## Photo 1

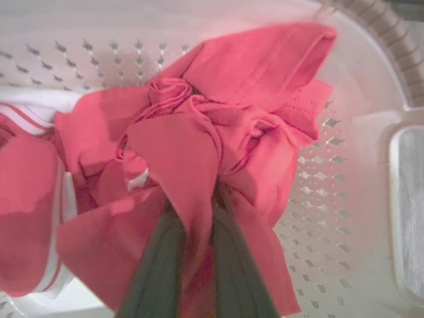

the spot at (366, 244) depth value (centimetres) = 14.2
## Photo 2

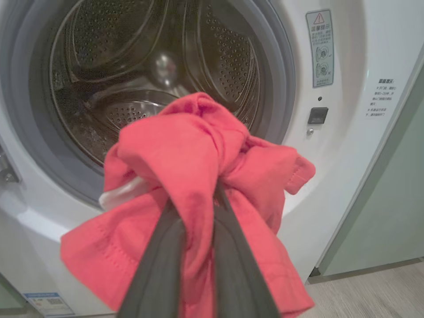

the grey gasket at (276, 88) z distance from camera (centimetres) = 25.8
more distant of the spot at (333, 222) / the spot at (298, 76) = spot at (333, 222)
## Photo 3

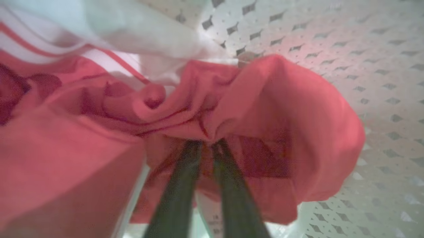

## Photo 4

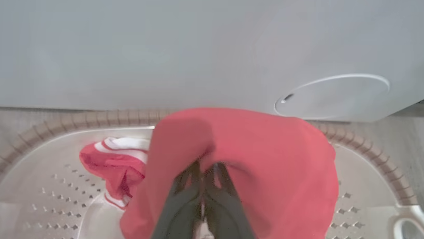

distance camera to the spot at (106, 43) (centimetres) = 18.9
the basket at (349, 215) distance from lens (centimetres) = 23.1
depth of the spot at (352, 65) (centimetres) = 21.9
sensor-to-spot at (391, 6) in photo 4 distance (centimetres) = 15.7
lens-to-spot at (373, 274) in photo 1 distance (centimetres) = 13.8
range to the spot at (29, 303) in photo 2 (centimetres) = 43.0
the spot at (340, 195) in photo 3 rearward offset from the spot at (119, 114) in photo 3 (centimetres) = 3.0
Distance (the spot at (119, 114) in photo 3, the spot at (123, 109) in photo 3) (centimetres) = 0.5
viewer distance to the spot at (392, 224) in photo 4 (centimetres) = 19.4
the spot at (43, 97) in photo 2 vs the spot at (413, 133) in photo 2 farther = spot at (413, 133) in photo 2
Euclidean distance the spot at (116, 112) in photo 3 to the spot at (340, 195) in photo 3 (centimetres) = 17.4
